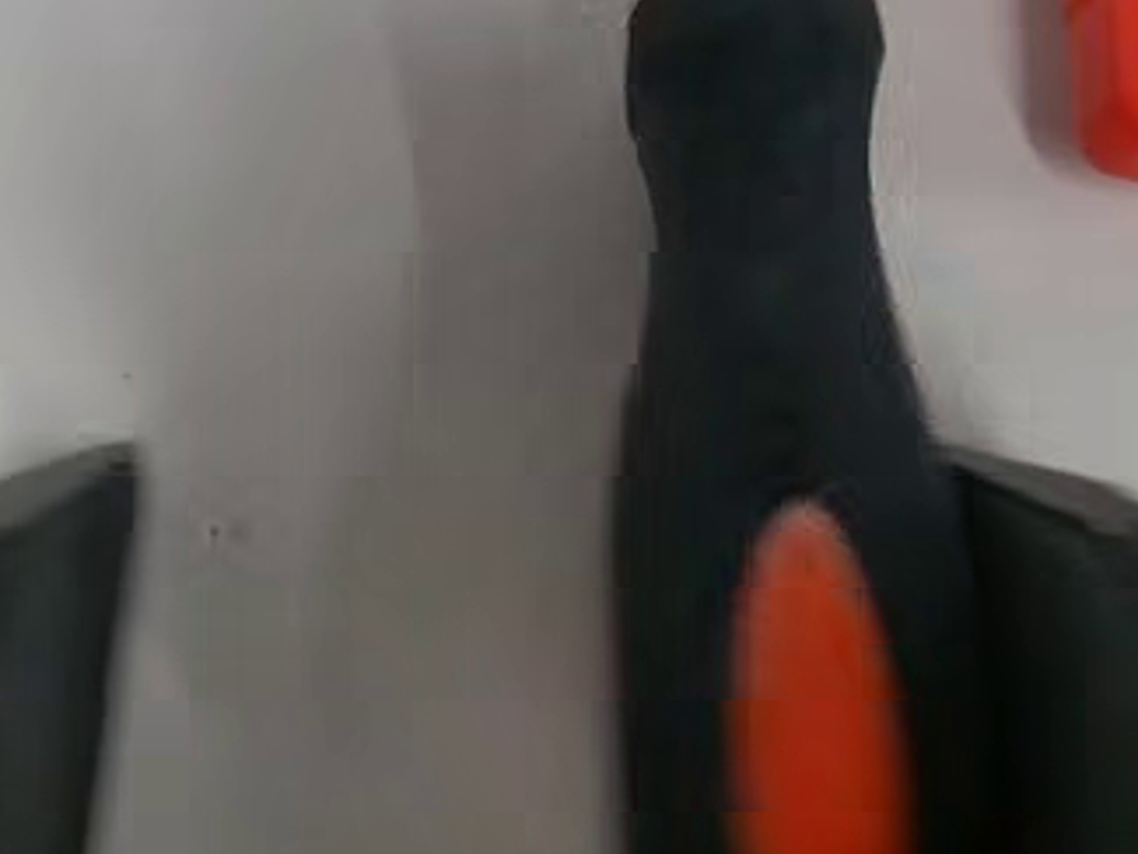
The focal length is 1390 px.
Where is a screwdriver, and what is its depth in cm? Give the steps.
Pixel: (800, 663)
Edge pixels: (623, 414), (920, 399)
Span in the image = √((920 − 623)² + (414 − 399)²) = 297 px
Real span ≈ 1.9 cm
Depth = focal length × real span / span in the image = 1390 × 1.9 / 297 = 8.9 cm
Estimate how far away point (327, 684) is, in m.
0.10
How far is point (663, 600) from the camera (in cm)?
8.7
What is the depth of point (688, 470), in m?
0.09
